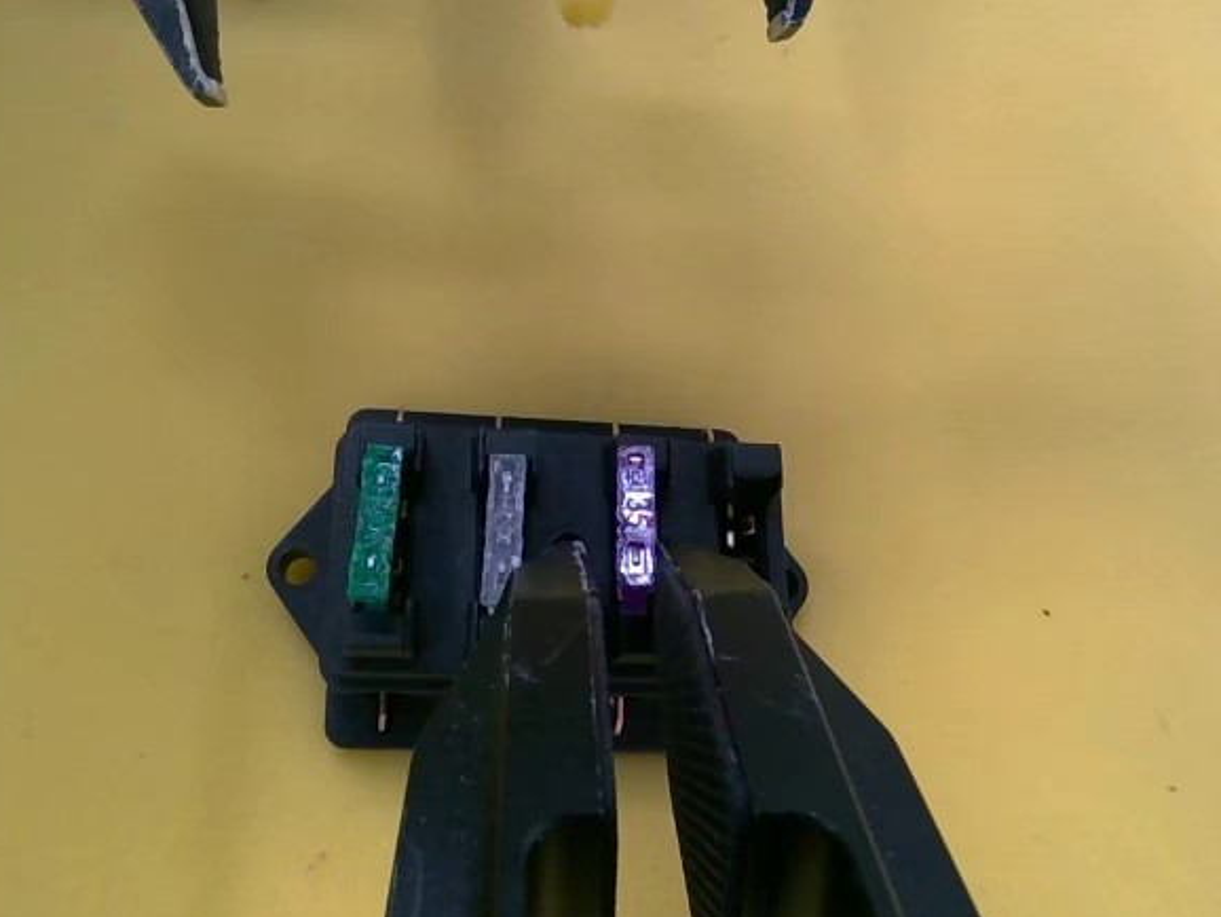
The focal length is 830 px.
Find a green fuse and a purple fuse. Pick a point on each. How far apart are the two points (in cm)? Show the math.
Green fuse: pixel (383, 463), depth ≈ 11.2 cm
Purple fuse: pixel (636, 474), depth ≈ 11.6 cm
Gap across the image ≈ 3.4 cm
Depth gap = 11.6 − 11.2 = 0.4 cm
Straight-line distance = √(gap across the image² + depth gap²) = √(3.4² + 0.4²) = 3.4 cm
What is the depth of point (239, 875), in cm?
10.5
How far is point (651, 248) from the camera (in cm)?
14.6
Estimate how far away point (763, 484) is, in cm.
12.1
